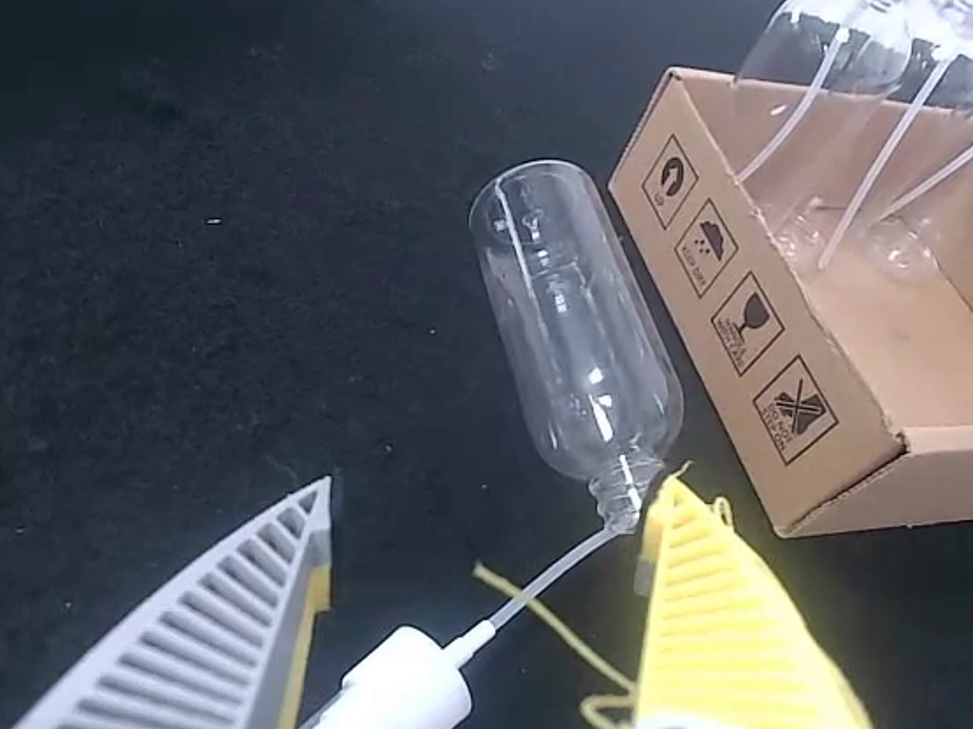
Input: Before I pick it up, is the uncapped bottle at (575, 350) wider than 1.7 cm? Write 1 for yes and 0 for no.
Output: 1
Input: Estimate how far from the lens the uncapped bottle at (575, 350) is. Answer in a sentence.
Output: From the lens, the uncapped bottle at (575, 350) is about 21.6 cm away.
